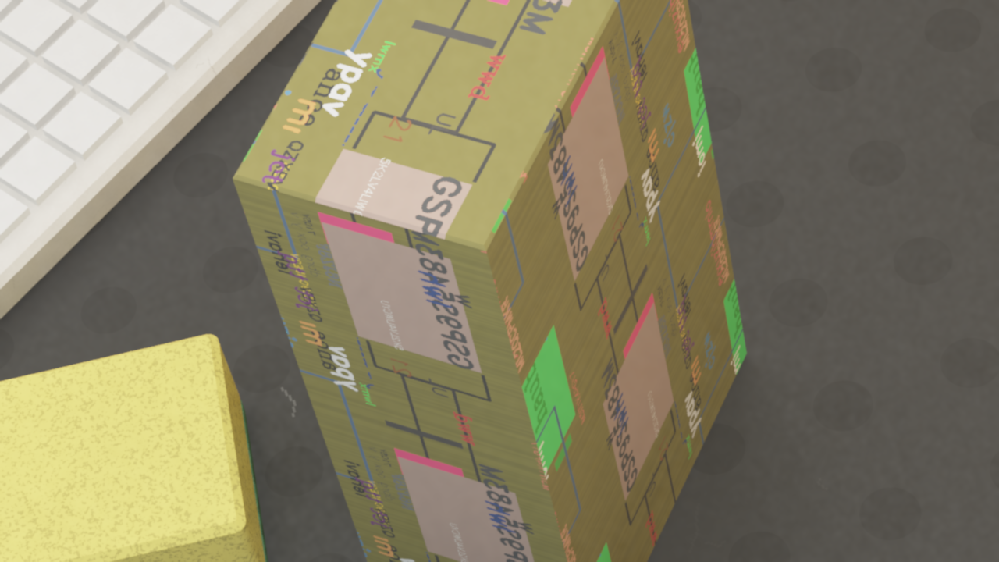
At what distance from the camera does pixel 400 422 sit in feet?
2.724

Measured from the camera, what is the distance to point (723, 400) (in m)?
0.935

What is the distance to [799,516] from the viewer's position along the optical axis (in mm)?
913

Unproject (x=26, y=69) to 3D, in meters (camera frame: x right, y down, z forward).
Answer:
(-0.136, -0.061, 1.020)

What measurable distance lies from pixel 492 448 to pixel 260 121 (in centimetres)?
22.1

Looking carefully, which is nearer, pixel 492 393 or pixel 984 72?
pixel 492 393

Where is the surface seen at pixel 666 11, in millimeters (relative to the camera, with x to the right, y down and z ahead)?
(38, -61, 812)

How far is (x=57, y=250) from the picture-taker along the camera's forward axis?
0.991 m

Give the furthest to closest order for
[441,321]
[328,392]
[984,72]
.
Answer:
[984,72] > [328,392] > [441,321]

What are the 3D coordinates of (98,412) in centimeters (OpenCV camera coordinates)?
(-10.3, 3.4, 91.9)

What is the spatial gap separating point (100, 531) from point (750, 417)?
0.172 m

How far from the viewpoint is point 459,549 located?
872 mm

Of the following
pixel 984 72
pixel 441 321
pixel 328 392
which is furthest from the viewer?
pixel 984 72

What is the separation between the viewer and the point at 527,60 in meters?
0.775

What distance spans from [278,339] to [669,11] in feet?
0.655

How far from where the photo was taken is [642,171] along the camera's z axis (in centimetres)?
82.7

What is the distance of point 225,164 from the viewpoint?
1.007 m

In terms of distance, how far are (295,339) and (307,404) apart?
0.453ft

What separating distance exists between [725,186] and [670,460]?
0.335 ft

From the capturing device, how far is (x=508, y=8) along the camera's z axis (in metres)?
0.785

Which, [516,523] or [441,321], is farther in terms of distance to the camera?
[516,523]

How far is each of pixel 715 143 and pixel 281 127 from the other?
236 millimetres

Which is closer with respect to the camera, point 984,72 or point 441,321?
point 441,321
